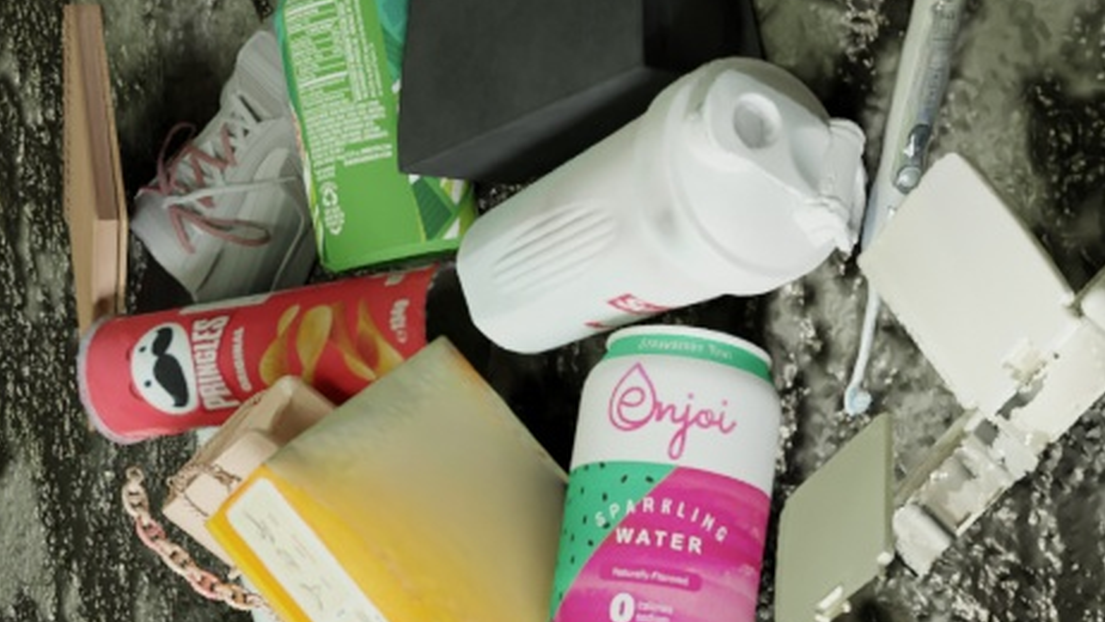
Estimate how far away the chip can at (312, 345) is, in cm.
116.0
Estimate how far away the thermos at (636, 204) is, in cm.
96.0
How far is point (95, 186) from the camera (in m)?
1.278
